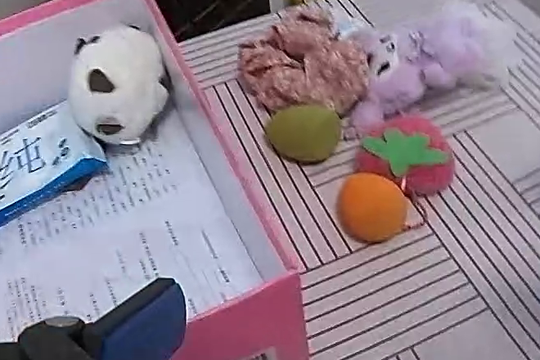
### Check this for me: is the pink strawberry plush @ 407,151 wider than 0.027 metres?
yes

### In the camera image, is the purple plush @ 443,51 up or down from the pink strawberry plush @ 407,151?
up

